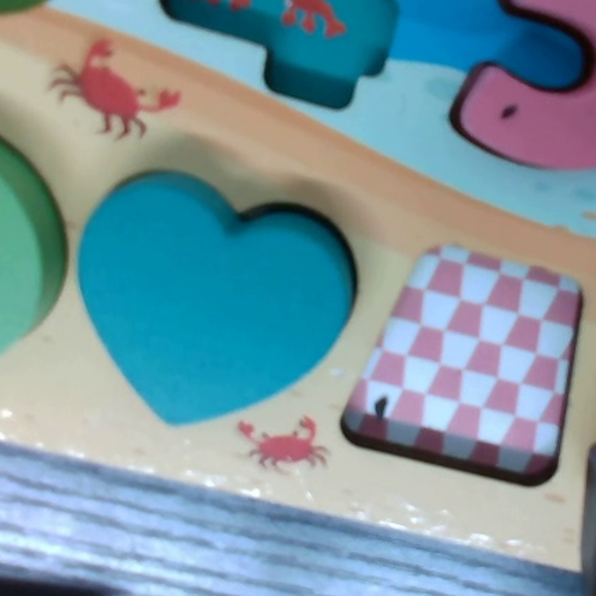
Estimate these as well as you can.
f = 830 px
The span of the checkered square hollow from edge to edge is 2.4 centimetres.
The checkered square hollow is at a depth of 10.2 centimetres.
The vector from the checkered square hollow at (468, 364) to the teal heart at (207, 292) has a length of 3.3 centimetres.
